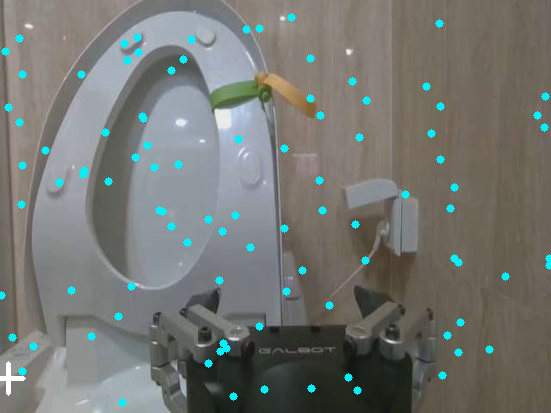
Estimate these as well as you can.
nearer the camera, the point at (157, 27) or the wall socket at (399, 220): The point at (157, 27)
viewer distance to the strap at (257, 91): 441 mm
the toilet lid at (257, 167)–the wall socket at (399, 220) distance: 380 mm
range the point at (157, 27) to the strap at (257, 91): 216 mm
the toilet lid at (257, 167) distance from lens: 415 mm
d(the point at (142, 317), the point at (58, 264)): 139 mm
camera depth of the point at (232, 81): 454 mm
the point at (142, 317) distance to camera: 427 mm
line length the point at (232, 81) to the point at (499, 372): 507 mm
